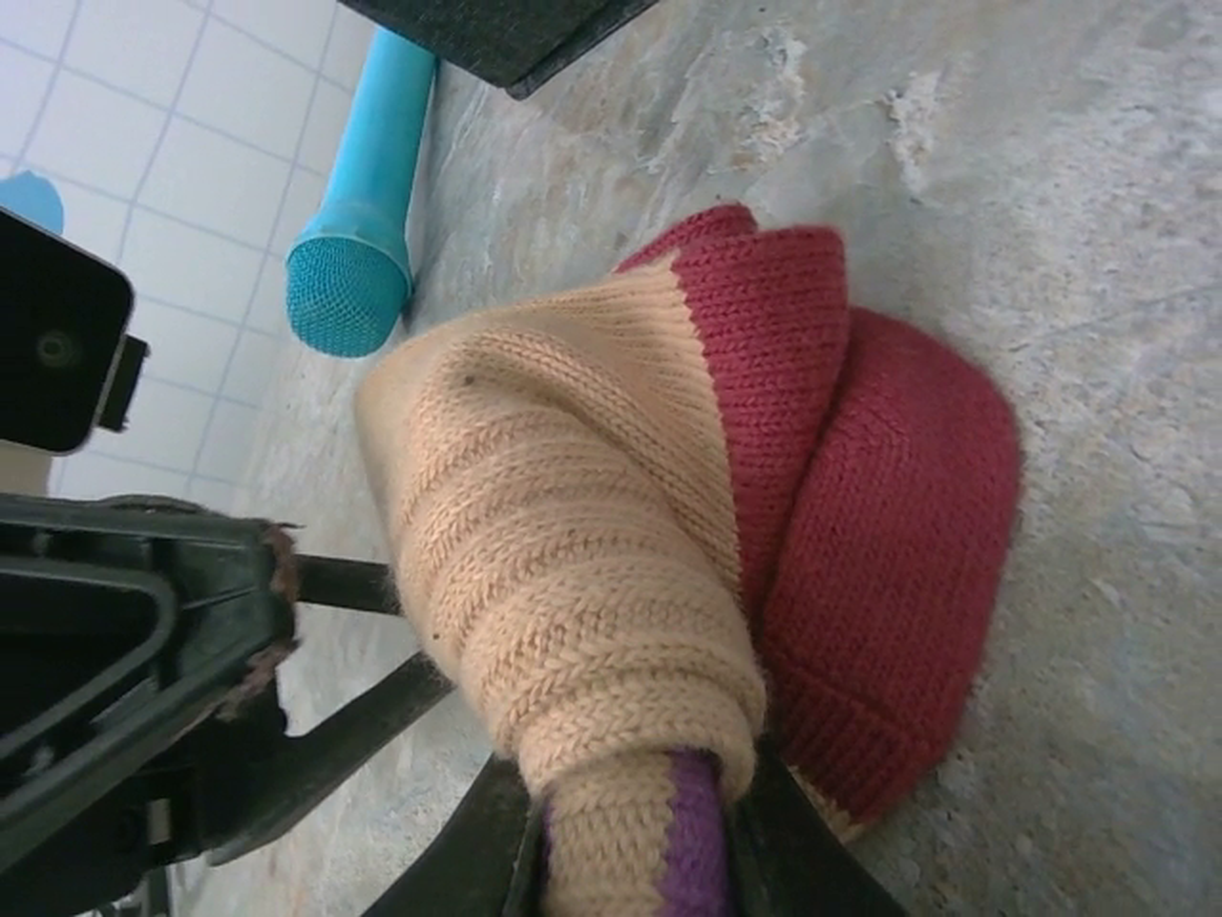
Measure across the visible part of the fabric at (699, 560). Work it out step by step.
Actual size ≈ 7.0 cm
Opposite edges: (455, 678), (1007, 412)
Apparent size = sqrt((1007 - 455)^2 + (678 - 412)^2) = 613 px
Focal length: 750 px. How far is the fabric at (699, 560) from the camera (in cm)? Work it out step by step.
Distance from the camera = focal length * actual size / apparent size = 750 * 7.0 / 613 = 8.6 cm
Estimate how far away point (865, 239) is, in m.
0.115
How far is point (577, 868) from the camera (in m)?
0.062
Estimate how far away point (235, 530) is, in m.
0.089
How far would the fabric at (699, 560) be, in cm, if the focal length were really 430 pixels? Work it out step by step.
Distance from the camera = focal length * actual size / apparent size = 430 * 7.0 / 613 = 4.9 cm
